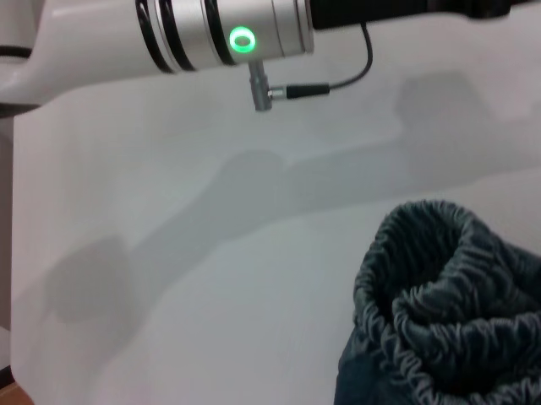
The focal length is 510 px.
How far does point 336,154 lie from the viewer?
1.374ft

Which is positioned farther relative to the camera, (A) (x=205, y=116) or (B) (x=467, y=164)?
(A) (x=205, y=116)

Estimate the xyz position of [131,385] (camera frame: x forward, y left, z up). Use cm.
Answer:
(35.4, 9.9, -12.5)

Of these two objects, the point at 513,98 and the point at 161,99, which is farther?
the point at 161,99

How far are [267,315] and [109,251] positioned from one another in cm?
16.9

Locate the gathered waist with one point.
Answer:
(439, 287)

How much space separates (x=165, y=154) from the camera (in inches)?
19.46

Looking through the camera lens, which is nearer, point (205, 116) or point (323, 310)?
point (323, 310)

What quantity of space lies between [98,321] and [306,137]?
225 mm

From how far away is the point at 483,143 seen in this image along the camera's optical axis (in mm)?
376

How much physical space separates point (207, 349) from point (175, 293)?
0.06 meters

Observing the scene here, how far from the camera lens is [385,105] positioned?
432 mm

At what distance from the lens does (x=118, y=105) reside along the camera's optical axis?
1.879 ft

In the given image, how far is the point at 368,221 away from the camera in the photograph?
36.9 centimetres

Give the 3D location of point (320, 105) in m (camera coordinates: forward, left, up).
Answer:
(0.461, -0.040, 0.089)

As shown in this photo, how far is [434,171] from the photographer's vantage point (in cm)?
37.5

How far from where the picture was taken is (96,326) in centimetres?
39.6

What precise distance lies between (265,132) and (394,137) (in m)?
0.12
